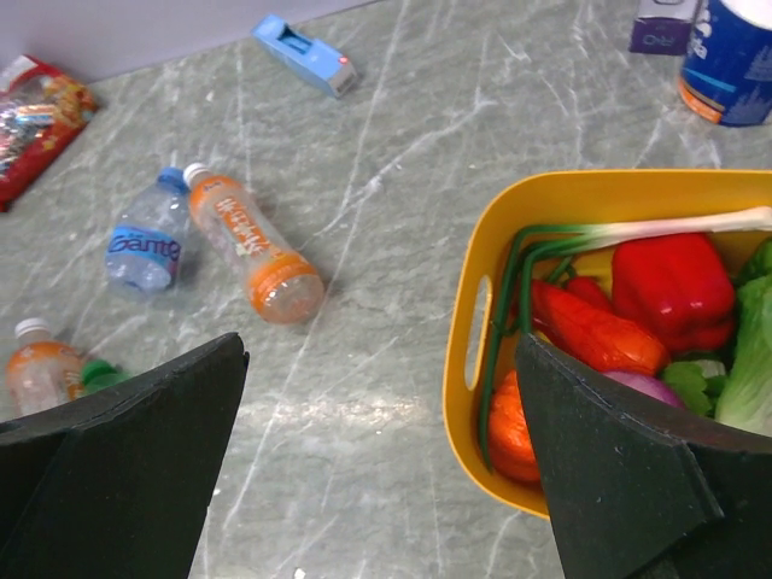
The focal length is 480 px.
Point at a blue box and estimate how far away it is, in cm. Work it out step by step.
Location: (315, 60)
Opposite edges: (294, 70), (314, 39)
Span in the image = sqrt((314 - 294)**2 + (70 - 39)**2) = 37 px
True span ~ 4.4 cm
Distance from the camera = focal length * true span / span in the image = 480 * 4.4 / 37 = 57.1 cm
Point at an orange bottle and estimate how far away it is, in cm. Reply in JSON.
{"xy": [44, 368], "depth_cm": 46.7}
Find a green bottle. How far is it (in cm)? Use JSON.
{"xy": [100, 374], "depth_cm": 48.0}
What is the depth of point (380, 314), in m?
0.440
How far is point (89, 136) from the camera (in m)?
0.670
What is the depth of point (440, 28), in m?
0.548
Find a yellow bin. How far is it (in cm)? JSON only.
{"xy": [577, 196], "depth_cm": 31.9}
